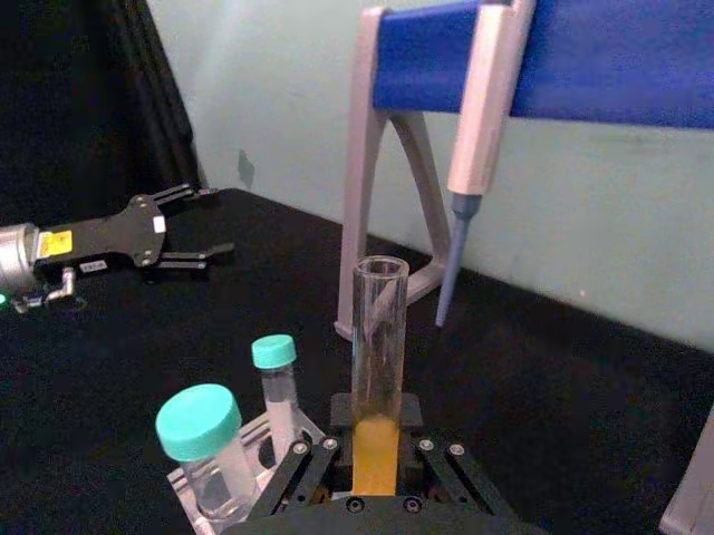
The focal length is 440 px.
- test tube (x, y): (377,333)
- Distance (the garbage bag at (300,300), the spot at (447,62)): Garbage bag not visible
